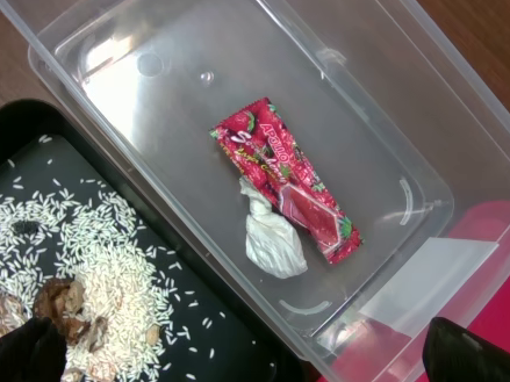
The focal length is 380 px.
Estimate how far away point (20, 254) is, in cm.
25.8
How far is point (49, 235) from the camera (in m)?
0.263
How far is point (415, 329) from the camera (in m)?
0.212
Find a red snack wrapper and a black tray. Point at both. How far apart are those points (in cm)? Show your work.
Red snack wrapper: at (252, 135), depth ~ 28.0 cm
Black tray: at (252, 370), depth ~ 27.7 cm
Gap across the image ~ 17.4 cm
Depth gap = 28.0 - 27.7 = 0.3 cm
Total distance = sqrt(gap across the image**2 + depth gap**2) = sqrt(17.4**2 + 0.3**2) = 17.4 cm
